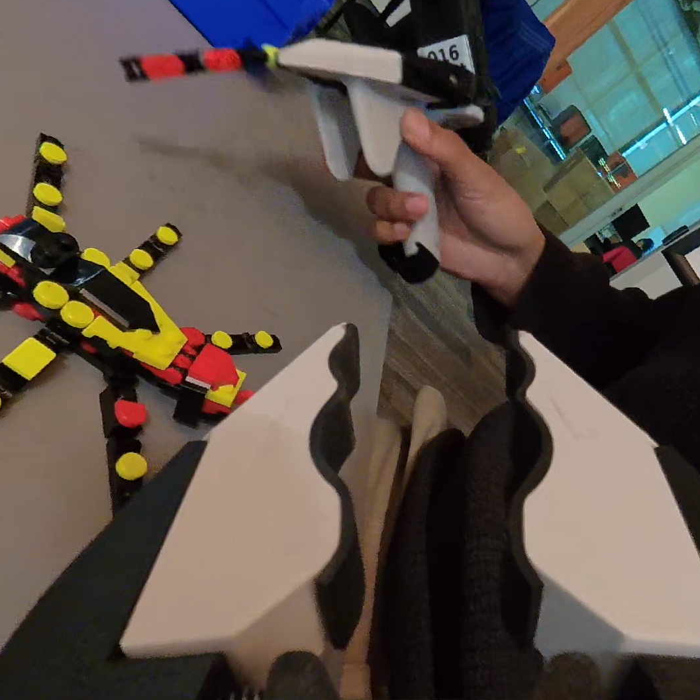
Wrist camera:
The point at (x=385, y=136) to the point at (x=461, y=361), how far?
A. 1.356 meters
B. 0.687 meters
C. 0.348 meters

B. 0.687 meters

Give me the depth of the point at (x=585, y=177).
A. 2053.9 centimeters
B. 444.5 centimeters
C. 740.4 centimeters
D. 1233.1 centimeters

B. 444.5 centimeters

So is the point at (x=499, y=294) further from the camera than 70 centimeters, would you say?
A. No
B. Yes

A. No

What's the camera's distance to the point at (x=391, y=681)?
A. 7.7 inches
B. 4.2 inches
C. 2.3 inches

A. 7.7 inches

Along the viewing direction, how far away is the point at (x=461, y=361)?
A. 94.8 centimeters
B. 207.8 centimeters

A. 94.8 centimeters

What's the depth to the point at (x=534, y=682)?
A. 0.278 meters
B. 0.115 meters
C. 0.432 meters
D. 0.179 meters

D. 0.179 meters

